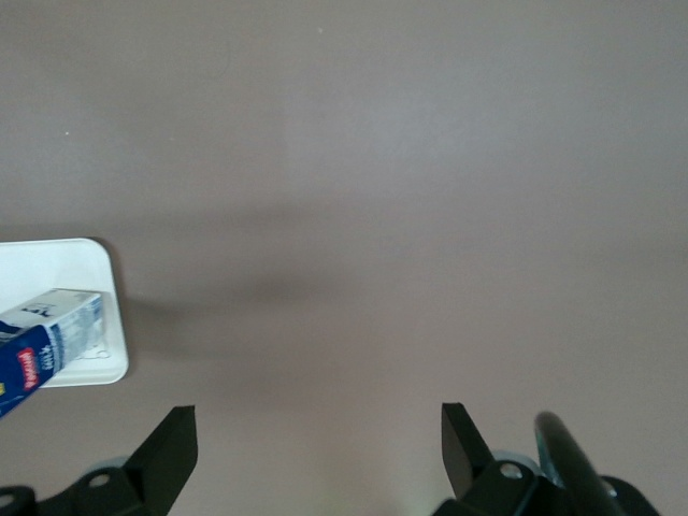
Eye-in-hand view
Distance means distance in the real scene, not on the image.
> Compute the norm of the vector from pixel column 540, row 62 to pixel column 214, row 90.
42.7 cm
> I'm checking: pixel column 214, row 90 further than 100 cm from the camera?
no
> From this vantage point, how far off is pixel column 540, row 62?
53.8 cm
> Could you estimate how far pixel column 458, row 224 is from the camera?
58.3 cm
